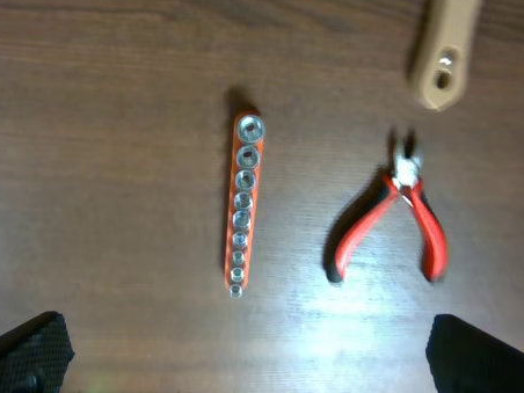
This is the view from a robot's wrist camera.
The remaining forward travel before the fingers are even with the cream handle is 15.1 centimeters.
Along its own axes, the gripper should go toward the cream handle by 11.0 centimeters to the right and 5.1 centimeters up.
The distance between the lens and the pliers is 23.9 centimeters.
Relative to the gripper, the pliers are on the right.
